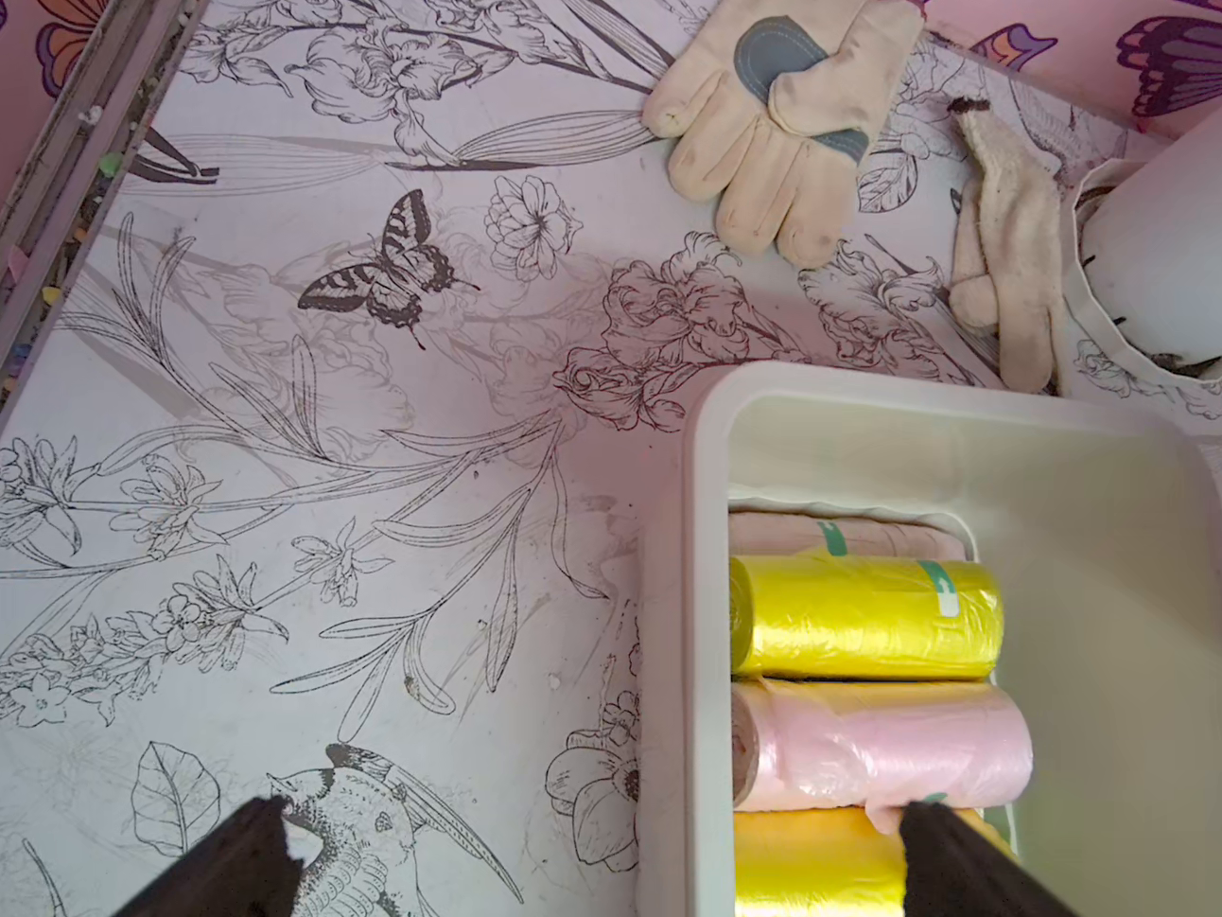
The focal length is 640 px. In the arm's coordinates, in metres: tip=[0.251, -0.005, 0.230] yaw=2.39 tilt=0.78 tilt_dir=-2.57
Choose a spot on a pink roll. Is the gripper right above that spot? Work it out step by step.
Pink roll: pixel (829, 744)
Where the gripper would land: (493, 730)
Gap right in the picture ≈ 0.121 m
Gap up in the picture ≈ -0.002 m
Picture right, in the arm's axes = (cos(yaw), sin(yaw)) = (cos(2.39), sin(2.39)) = (-0.731, 0.683)
Picture up, in the arm's axes = (-sin(yaw), cos(yaw)) = (-0.683, -0.731)
Move = gap right × picture right + gap up × picture up = 0.121 × (-0.731, 0.683) + (-0.002) × (-0.683, -0.731) = (-0.087, 0.084) m
New position = tip + move = (0.251, -0.005) + (-0.087, 0.084) = (0.164, 0.079) m
Distance to move = √((-0.087)² + 0.084²) = 0.121 m
Lined up (within 0.02 m)? 0.121 ≥ 0.02, so no
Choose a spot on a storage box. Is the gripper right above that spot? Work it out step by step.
Storage box: pixel (1150, 823)
Where the gripper would land: (493, 730)
Gap right in the picture ≈ 0.247 m
Gap up in the picture ≈ -0.031 m
Picture right, in the arm's axes = (cos(yaw), sin(yaw)) = (cos(2.39), sin(2.39)) = (-0.731, 0.683)
Picture up, in the arm's axes = (-sin(yaw), cos(yaw)) = (-0.683, -0.731)
Move = gap right × picture right + gap up × picture up = 0.247 × (-0.731, 0.683) + (-0.031) × (-0.683, -0.731) = (-0.159, 0.191) m
New position = tip + move = (0.251, -0.005) + (-0.159, 0.191) = (0.092, 0.186) m
Distance to move = √((-0.159)² + 0.191²) = 0.249 m
Lined up (within 0.02 m)? 0.249 ≥ 0.02, so no
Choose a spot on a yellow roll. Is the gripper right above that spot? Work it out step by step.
Yellow roll: pixel (853, 618)
Where the gripper would land: (493, 730)
Gap right in the picture ≈ 0.138 m
Gap up in the picture ≈ 0.043 m
Picture right, in the arm's axes = (cos(yaw), sin(yaw)) = (cos(2.39), sin(2.39)) = (-0.731, 0.683)
Picture up, in the arm's axes = (-sin(yaw), cos(yaw)) = (-0.683, -0.731)
Move = gap right × picture right + gap up × picture up = 0.138 × (-0.731, 0.683) + 0.043 × (-0.683, -0.731) = (-0.130, 0.063) m
New position = tip + move = (0.251, -0.005) + (-0.130, 0.063) = (0.121, 0.058) m
Distance to move = √((-0.130)² + 0.063²) = 0.144 m
Lined up (within 0.02 m)? 0.144 ≥ 0.02, so no
